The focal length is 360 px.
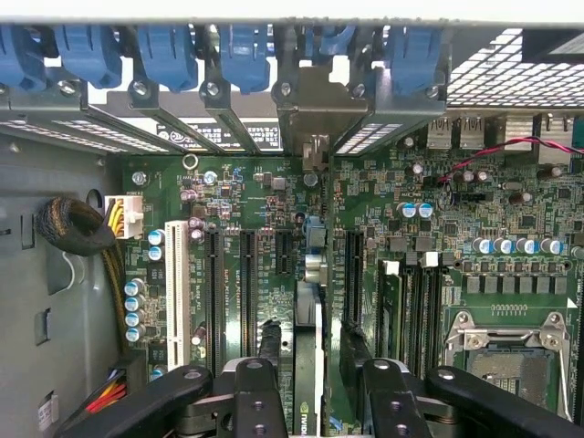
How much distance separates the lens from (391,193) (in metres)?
0.210

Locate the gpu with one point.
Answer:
(307, 348)

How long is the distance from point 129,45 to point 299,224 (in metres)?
0.136

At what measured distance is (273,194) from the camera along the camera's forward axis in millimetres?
210

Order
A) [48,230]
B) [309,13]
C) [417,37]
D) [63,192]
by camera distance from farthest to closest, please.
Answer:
1. [63,192]
2. [48,230]
3. [417,37]
4. [309,13]

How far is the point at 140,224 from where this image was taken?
0.676 feet

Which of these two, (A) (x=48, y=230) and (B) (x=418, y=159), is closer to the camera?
(A) (x=48, y=230)

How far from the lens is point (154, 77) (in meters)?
0.090

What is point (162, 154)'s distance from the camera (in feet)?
0.669

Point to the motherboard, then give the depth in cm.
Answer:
(401, 264), 19.9 cm

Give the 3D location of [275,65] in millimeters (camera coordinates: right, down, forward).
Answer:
(-4, -43, 98)

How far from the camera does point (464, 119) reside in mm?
190

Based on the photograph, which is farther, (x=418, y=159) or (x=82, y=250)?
(x=418, y=159)

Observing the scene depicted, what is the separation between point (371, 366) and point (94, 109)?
112 mm

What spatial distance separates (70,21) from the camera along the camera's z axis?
0.061 m

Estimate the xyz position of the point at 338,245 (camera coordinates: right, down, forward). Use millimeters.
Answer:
(27, 13, 211)

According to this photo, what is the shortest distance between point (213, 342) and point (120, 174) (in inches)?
4.47

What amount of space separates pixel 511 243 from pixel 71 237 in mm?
230

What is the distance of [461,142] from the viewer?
193 mm
